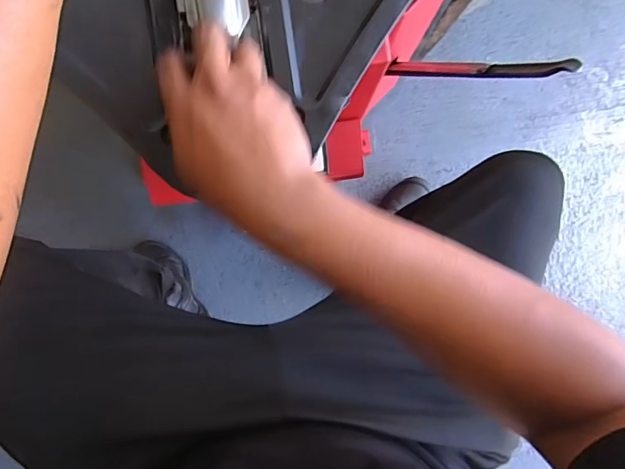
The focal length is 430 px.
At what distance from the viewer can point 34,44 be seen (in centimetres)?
20.6

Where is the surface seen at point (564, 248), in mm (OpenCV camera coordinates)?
(567, 35, 1015)

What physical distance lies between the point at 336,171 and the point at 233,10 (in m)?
0.44

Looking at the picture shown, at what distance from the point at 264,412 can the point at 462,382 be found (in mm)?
205

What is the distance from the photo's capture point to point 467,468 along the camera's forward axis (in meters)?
0.43

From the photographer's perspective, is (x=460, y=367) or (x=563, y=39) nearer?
(x=460, y=367)

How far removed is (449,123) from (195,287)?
27.07 inches

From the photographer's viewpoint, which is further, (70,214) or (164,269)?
(70,214)

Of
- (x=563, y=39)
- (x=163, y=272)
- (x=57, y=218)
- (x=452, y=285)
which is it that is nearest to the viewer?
(x=452, y=285)

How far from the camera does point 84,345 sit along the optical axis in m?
0.43

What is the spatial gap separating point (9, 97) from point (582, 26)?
125.8 centimetres

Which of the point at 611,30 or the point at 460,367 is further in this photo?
the point at 611,30

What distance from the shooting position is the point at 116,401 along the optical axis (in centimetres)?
40.3

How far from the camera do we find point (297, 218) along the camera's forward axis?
0.855 ft

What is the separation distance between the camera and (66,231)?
1.00 m

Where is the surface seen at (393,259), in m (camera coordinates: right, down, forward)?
(0.047, 0.015, 0.258)

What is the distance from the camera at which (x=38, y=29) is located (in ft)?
0.68

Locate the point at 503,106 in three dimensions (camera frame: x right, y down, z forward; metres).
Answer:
(0.433, -0.286, 1.045)

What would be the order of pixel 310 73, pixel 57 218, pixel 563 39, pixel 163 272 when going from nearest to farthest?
pixel 310 73 < pixel 163 272 < pixel 57 218 < pixel 563 39

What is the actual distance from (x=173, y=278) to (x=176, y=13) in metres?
0.52

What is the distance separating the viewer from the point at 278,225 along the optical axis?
0.863 feet

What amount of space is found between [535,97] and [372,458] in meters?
0.98

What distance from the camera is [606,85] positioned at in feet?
3.55
